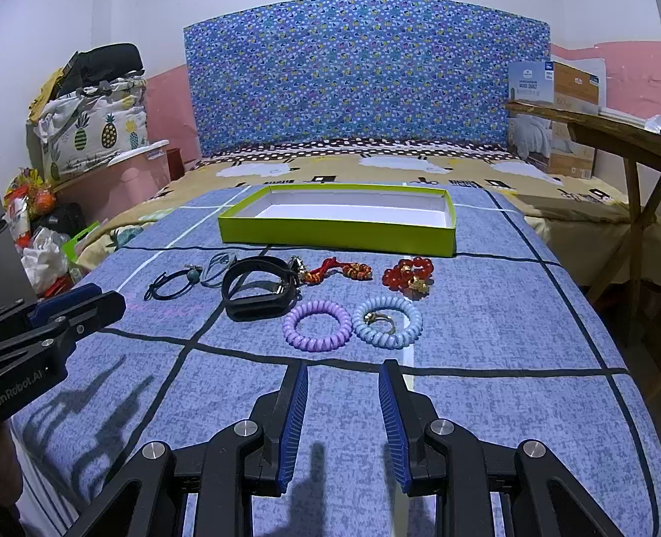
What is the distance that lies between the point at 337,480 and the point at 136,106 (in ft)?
4.704

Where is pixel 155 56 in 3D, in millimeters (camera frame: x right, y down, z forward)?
(-1015, -1251, 1266)

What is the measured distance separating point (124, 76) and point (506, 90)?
5.841ft

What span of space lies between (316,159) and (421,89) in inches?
27.28

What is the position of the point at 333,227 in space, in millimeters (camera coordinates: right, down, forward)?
(3, -43, 323)

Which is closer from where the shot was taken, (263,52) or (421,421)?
(421,421)

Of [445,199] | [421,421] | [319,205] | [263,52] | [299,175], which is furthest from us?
[263,52]

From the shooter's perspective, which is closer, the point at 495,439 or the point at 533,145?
the point at 495,439

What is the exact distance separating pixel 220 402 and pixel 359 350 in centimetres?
9.7

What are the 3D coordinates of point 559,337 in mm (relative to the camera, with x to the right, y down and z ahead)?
(180, 51, 190)

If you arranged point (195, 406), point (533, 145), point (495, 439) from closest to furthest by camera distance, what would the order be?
point (495, 439), point (195, 406), point (533, 145)

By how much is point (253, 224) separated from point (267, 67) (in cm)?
139.7

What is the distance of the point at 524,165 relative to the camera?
1113 millimetres

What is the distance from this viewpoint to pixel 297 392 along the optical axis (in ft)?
0.312

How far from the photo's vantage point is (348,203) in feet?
1.512

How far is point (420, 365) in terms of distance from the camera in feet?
0.609

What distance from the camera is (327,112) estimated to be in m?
1.422

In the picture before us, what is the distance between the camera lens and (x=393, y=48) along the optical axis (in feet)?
3.993

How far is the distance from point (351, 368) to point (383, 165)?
996 mm

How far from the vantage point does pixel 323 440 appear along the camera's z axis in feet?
0.469

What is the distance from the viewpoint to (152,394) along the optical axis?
0.170m

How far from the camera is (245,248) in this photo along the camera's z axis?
354mm
